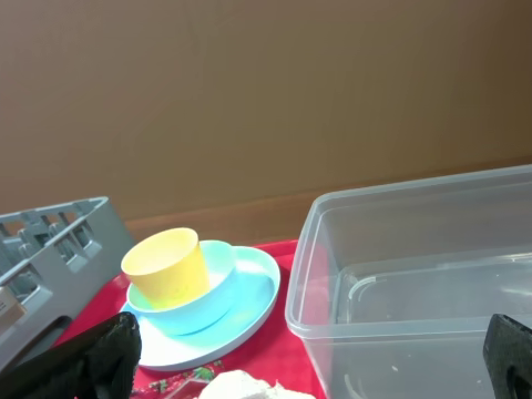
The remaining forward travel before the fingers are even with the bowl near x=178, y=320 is 7.6 inches.
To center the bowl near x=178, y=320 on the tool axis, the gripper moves 5.1 inches to the left and 7.1 inches down.
